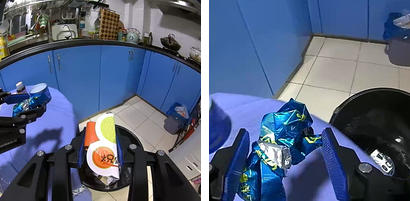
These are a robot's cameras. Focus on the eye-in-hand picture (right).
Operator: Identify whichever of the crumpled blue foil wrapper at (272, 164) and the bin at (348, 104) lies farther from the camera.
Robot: The bin
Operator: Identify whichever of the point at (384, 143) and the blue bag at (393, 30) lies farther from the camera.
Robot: The blue bag at (393, 30)
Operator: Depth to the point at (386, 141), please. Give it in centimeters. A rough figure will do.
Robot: 45 cm
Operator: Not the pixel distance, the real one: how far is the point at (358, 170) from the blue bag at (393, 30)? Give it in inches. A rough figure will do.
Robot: 45 in
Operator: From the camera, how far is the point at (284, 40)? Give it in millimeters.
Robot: 992 mm
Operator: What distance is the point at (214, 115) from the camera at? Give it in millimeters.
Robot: 203 mm
